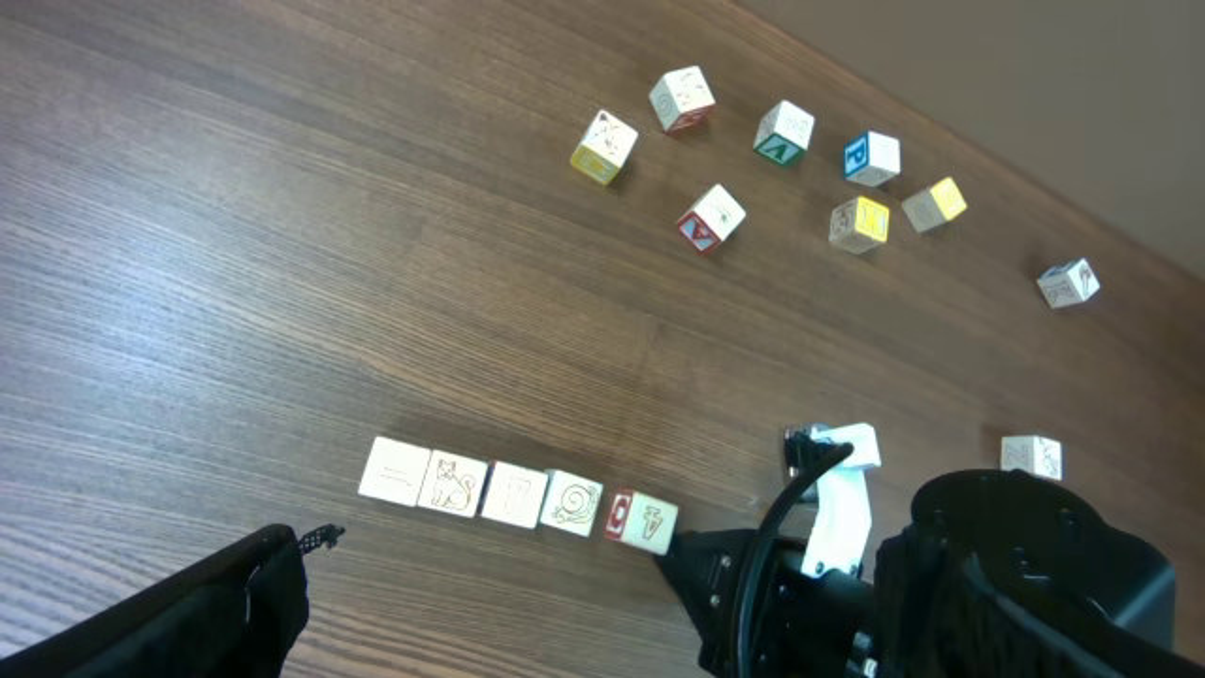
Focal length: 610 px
**What's the camera's distance to the yellow cube @ (859, 217)? A rough figure will do. Tell me briefly.**
The depth is 452 millimetres.

**Is the green-marked cube @ (784, 130) more than 60 millimetres in width? Return a boolean.**
False

**How wide is the white cube @ (575, 492) from the gripper's point of view? A rough figure will do. Tell me briefly.**
roughly 29 millimetres

**Check whether the width of the yellow cube @ (859, 217) is under 100 millimetres. Return a boolean.**
True

**How far off is the green-marked cube @ (784, 130) from whoever took this picture? A rough figure will do. Tell me briefly.**
It's 443 millimetres away.

